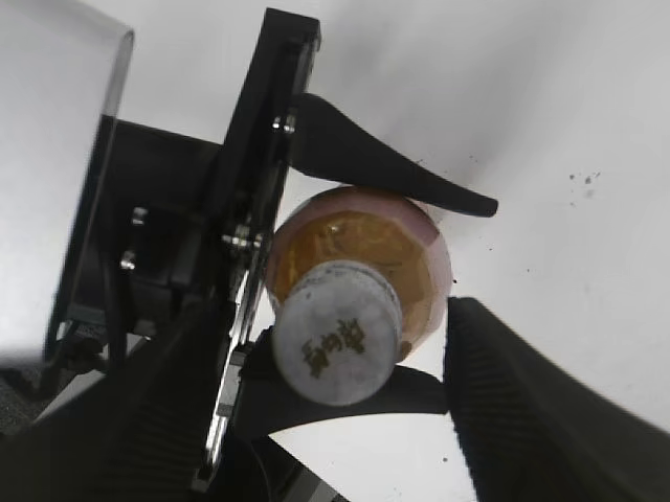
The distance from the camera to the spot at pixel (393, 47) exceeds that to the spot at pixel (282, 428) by 159 mm.
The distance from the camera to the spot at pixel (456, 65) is 312 mm.
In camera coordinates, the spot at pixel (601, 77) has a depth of 303 mm.
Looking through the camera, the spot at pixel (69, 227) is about 89 mm away.
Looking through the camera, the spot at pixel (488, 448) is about 94 mm away.
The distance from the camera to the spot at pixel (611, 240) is 313 mm.
